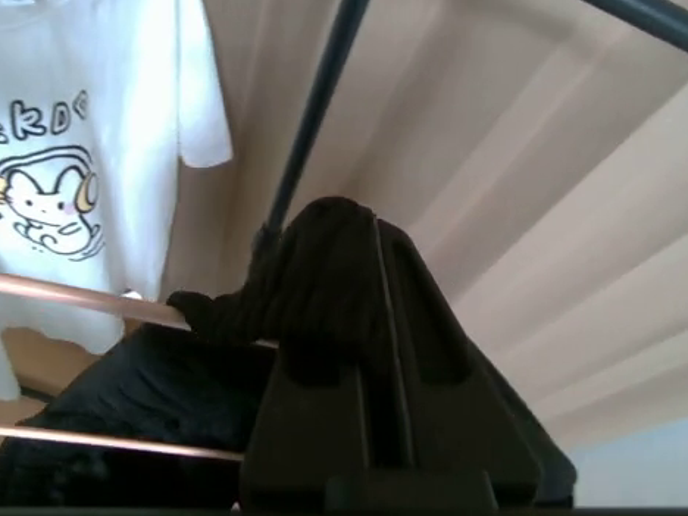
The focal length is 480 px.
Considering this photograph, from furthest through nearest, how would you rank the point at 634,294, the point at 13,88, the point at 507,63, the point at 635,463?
the point at 635,463
the point at 634,294
the point at 507,63
the point at 13,88

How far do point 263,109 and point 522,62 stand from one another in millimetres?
379

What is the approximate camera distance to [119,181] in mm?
664

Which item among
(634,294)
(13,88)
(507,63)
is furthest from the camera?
(634,294)

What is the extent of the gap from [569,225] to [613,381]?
547mm

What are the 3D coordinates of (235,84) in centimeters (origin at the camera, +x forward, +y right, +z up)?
(72.4, -17.1, 27.0)

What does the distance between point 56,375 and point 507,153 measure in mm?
1100

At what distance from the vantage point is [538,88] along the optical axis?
57.3cm

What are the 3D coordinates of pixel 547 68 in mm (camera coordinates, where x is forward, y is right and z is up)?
(551, 232, 218)

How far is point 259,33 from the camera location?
663 mm

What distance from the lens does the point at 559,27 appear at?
51.2cm

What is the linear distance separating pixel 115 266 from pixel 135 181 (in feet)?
0.504

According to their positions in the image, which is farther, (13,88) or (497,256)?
(497,256)

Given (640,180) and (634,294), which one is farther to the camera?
(634,294)

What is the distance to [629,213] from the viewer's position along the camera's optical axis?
69.2cm

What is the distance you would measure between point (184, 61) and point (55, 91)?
16.7 cm

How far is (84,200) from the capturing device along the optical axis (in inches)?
22.90

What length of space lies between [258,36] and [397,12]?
0.715ft

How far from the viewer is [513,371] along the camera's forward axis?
1170 millimetres

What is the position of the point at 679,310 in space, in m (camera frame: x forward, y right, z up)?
(0.841, 0.581, -0.092)

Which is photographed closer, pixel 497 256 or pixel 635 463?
pixel 497 256

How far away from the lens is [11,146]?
18.58 inches

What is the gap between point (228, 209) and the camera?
0.988m
